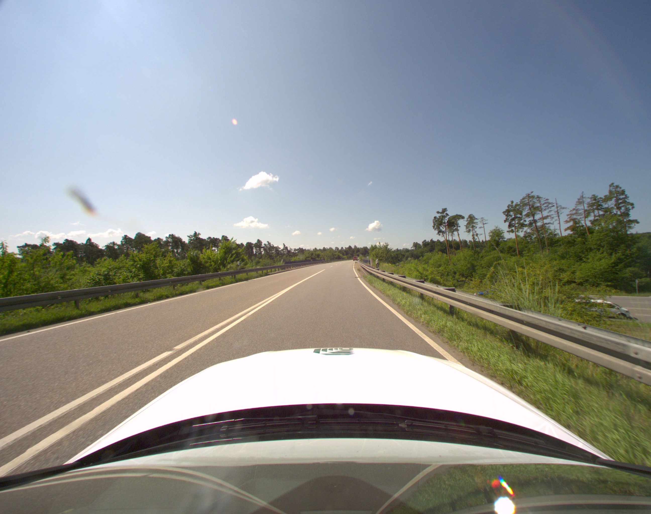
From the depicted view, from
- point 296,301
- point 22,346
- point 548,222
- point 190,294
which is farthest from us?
point 548,222

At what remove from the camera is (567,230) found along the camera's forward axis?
71676mm

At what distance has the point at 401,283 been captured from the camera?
8.73 m

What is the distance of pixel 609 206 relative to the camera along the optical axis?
60.5 metres

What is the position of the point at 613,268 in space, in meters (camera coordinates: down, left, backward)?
(2.56, -54.53, -46.82)

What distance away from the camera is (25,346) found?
4.49 m

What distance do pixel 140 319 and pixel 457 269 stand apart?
6949cm

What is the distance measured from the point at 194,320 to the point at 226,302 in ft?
8.29

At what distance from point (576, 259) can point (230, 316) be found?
3155 inches

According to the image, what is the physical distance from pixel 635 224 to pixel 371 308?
84734mm

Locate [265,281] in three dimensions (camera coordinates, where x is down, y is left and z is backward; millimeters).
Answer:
(1705, 4292, -16220)

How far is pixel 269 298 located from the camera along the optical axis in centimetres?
937

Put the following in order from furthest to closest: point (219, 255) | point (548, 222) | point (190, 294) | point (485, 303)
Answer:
point (548, 222) > point (219, 255) > point (190, 294) > point (485, 303)

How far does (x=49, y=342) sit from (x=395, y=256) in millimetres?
69935

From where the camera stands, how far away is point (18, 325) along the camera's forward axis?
219 inches

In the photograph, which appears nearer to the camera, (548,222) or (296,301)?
(296,301)

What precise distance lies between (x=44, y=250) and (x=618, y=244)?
86.4m

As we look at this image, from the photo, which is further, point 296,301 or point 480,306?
point 296,301

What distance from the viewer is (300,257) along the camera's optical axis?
76784 mm

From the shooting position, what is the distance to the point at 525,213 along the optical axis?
6333 cm

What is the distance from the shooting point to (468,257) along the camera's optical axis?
215 feet

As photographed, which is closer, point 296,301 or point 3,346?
point 3,346

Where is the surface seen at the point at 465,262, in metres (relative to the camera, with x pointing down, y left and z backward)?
(1.77, -35.91, -64.80)
